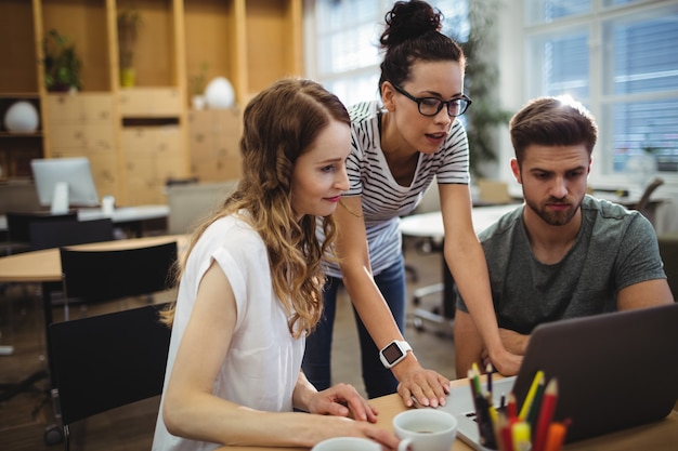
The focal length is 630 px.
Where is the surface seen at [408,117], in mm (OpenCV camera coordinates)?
(159, -246, 1430)

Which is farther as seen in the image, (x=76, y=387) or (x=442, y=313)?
(x=442, y=313)

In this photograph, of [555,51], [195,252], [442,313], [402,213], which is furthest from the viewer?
[555,51]

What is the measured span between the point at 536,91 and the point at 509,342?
503cm

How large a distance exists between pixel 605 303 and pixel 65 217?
3.18m

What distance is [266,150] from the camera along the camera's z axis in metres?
1.11

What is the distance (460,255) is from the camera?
1.51 m

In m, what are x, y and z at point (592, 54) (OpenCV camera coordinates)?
(2.12, -1.43, 5.25)

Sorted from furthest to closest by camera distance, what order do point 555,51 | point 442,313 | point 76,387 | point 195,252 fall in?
point 555,51 → point 442,313 → point 76,387 → point 195,252

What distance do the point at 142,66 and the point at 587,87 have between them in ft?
18.8

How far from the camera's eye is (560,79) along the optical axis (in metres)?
5.71

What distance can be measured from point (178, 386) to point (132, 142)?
7448mm

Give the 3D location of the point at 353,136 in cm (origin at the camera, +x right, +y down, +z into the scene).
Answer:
(4, -22, 156)

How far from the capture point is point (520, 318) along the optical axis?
150 centimetres

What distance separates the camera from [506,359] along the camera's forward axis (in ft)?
4.20

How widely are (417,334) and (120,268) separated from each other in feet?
6.54

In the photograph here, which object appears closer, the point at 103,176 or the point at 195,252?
the point at 195,252

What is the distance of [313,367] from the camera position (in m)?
1.79

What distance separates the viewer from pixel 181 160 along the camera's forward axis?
321 inches

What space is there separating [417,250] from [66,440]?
560 centimetres

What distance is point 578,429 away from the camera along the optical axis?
89 cm

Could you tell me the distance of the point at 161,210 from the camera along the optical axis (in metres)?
4.66

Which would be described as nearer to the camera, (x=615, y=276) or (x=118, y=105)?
(x=615, y=276)
